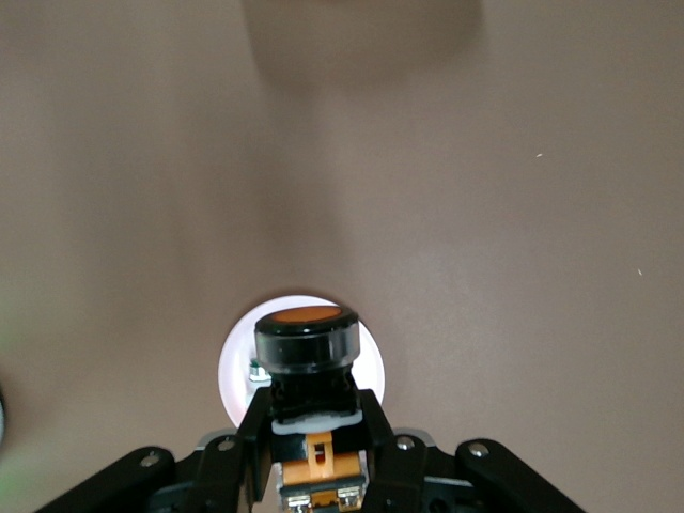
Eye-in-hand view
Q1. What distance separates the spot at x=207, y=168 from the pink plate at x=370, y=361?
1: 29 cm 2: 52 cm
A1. 1

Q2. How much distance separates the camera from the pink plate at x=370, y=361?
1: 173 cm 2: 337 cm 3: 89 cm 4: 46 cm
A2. 4

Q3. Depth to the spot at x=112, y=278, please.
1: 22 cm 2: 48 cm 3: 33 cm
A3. 2

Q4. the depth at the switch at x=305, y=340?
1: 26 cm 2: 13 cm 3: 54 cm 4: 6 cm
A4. 2

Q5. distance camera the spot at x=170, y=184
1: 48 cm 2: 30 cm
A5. 1

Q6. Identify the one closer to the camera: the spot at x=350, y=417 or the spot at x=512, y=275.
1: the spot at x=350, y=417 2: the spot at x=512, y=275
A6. 1

